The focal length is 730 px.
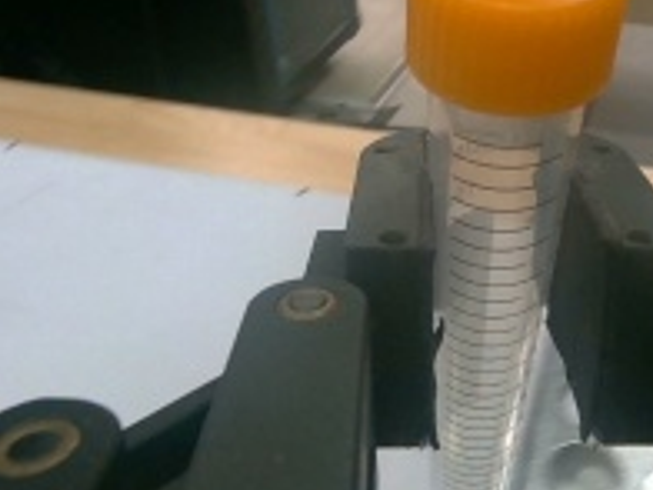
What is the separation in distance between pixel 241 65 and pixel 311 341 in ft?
5.215

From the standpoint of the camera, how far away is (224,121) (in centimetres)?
52.0

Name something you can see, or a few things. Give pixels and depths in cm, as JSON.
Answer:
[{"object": "orange cap", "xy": [518, 21], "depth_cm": 5.2}]

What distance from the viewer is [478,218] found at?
7.1cm

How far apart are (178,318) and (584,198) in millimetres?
280

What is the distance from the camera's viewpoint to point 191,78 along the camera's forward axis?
1.586 metres

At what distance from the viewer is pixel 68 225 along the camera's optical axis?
16.03 inches

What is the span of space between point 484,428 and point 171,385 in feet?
0.748

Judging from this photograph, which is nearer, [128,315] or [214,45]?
[128,315]

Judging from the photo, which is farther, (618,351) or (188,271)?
(188,271)

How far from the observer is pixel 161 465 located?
0.070 m

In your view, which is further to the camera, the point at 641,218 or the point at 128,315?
the point at 128,315

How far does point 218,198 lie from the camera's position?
0.412 m

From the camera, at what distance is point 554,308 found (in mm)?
88

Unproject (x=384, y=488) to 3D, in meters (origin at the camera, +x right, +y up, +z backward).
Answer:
(0.021, -0.085, -0.260)

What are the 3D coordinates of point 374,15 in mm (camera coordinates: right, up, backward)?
(163, 765, -2373)

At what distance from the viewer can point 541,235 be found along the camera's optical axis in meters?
0.074
